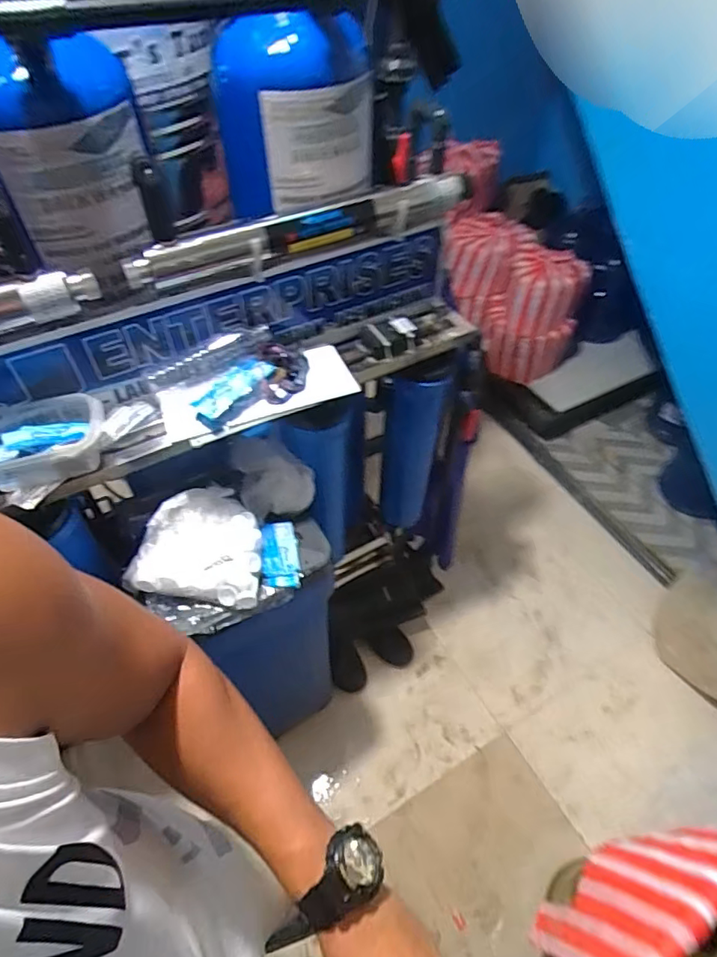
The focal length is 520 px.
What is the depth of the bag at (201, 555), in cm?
89.8
